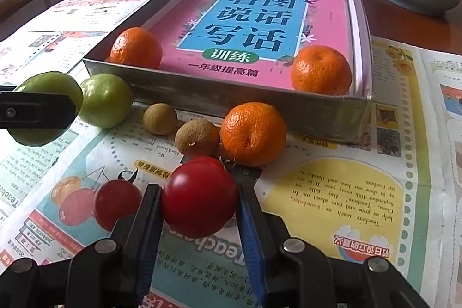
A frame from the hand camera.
Operator: need distance the newspaper at (x=421, y=196) to the red tomato at (x=200, y=192)
Reply in plain English.
Robot: The vector from the newspaper at (x=421, y=196) to the red tomato at (x=200, y=192) has a length of 14.5 centimeters.
Operator: How wide do my fingers need to spread to hold the red tomato at (x=200, y=192)? Reply in plain English.
Robot: The red tomato at (x=200, y=192) is approximately 3.1 centimeters in width.
Operator: Which of the two, the newspaper at (x=421, y=196) or the red tomato at (x=200, y=192), is further from the camera? Reply in plain English.
Robot: Depth comparison of the newspaper at (x=421, y=196) and the red tomato at (x=200, y=192): the farther is the newspaper.
Operator: Depth reading at the green apple at (x=107, y=96)? Reply in plain English.
Robot: The range from the camera to the green apple at (x=107, y=96) is 19.4 centimeters.
